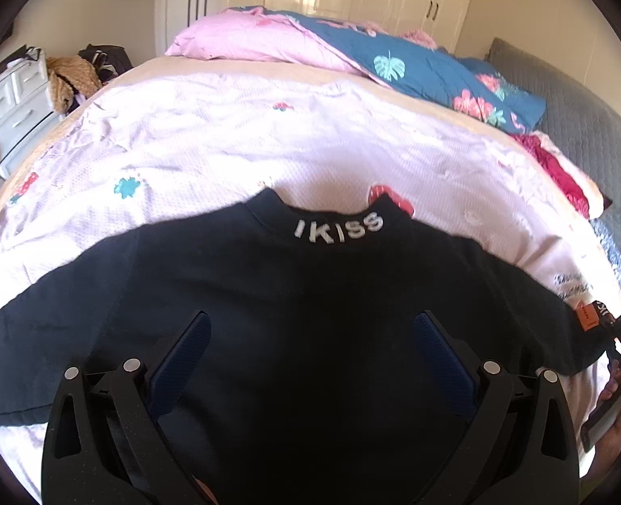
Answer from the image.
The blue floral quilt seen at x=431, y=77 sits 64.0 cm from the camera.
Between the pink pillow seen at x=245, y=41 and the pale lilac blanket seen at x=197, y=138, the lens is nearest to the pale lilac blanket.
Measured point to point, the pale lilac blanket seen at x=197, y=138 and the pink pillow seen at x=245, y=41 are 75.6 cm apart.
